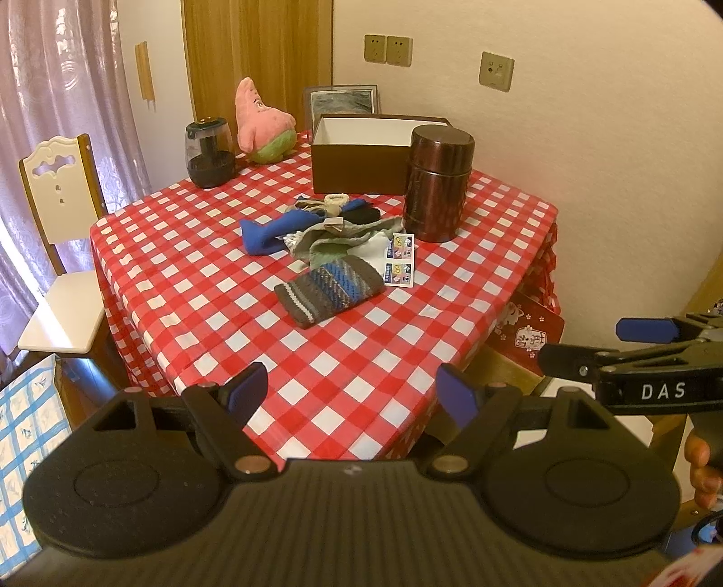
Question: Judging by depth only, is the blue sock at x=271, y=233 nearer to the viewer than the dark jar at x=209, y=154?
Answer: yes

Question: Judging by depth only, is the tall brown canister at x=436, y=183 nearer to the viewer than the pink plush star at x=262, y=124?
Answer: yes

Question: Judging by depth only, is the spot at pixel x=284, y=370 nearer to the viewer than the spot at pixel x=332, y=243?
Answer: yes

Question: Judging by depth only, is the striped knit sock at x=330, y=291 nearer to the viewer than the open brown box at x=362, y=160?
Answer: yes

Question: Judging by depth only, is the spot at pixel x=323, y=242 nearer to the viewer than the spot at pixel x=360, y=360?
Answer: no

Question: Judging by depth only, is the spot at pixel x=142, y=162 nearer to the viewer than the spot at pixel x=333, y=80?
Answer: no

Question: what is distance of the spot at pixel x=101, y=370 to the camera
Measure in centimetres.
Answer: 85.8

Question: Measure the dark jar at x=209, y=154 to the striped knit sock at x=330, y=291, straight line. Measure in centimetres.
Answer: 51.1

